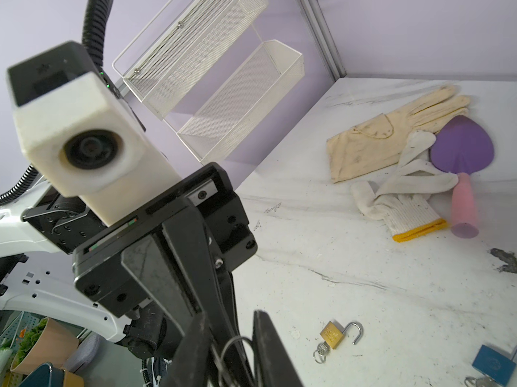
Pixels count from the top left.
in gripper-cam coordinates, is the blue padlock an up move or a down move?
down

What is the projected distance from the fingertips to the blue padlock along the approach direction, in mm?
79 millimetres

